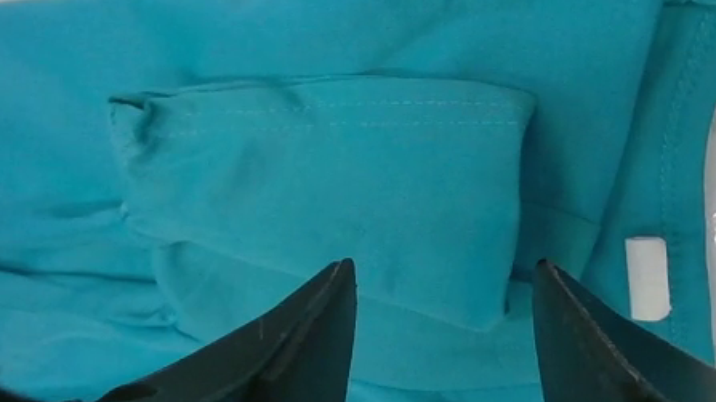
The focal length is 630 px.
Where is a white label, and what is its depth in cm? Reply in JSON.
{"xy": [647, 252], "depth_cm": 20.0}
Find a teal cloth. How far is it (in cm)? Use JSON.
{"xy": [465, 111], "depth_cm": 18.8}
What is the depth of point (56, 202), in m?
0.271
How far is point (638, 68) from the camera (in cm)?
17.7
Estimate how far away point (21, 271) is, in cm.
29.6
